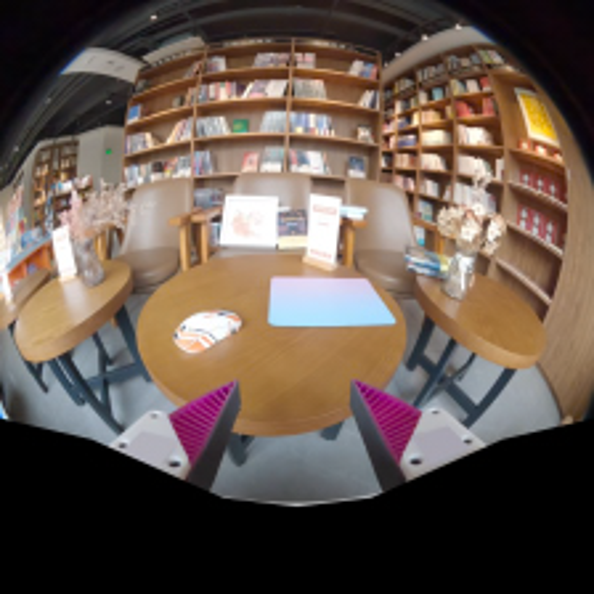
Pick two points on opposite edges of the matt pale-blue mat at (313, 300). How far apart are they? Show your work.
Actual size ~ 26.2 cm
Endpoints: (269, 300), (380, 300)
Apparent size = 380 - 269 = 111 px
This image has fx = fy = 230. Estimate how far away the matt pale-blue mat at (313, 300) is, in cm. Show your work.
Distance from the camera = focal length * actual size / apparent size = 230 * 26.2 / 111 = 54.3 cm
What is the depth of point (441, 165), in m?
2.067
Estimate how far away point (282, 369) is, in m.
0.342
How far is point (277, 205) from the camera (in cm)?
115.6
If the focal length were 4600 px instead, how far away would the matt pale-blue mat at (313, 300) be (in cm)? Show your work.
Distance from the camera = focal length * actual size / apparent size = 4600 * 26.2 / 111 = 1085.8 cm
